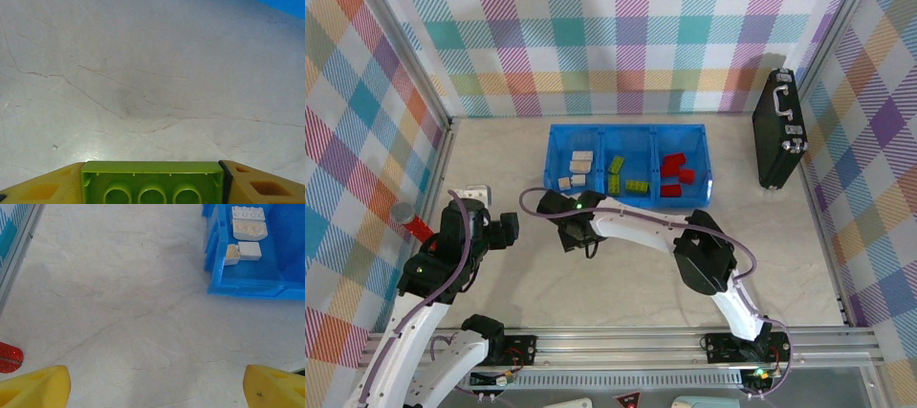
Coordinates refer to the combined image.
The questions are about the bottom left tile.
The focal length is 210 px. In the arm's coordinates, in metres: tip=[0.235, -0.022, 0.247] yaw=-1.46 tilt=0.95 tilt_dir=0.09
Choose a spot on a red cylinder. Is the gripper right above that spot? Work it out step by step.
Red cylinder: at (1, 355)
Going straight down, the gripper lands at: (152, 400)
Offset right in the picture ≈ -0.197 m
Offset up in the picture ≈ 0.051 m
Picture right, in the arm's axes = (cos(yaw), sin(yaw)) = (cos(-1.46), sin(-1.46)) = (0.111, -0.994)
Picture up, in the arm's axes = (-sin(yaw), cos(yaw)) = (0.994, 0.111)
Move = offset right × picture right + offset up × picture up = -0.197 × (0.111, -0.994) + 0.051 × (0.994, 0.111) = (0.029, 0.201) m
Target = tip + move = (0.235, -0.022) + (0.029, 0.201) = (0.264, 0.179) m
Distance to move = √(0.029² + 0.201²) = 0.203 m
Lined up (within 0.02 m)? 0.203 ≥ 0.02, so no
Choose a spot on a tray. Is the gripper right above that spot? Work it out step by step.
Tray: at (254, 289)
Going straight down, the gripper lands at: (152, 400)
Offset right in the picture ≈ 0.155 m
Offset up in the picture ≈ 0.146 m
Picture right, in the arm's axes = (cos(yaw), sin(yaw)) = (cos(-1.46), sin(-1.46)) = (0.111, -0.994)
Picture up, in the arm's axes = (-sin(yaw), cos(yaw)) = (0.994, 0.111)
Move = offset right × picture right + offset up × picture up = 0.155 × (0.111, -0.994) + 0.146 × (0.994, 0.111) = (0.162, -0.138) m
Target = tip + move = (0.235, -0.022) + (0.162, -0.138) = (0.397, -0.160) m
Distance to move = √(0.162² + (-0.138)²) = 0.213 m
Lined up (within 0.02 m)? 0.213 ≥ 0.02, so no
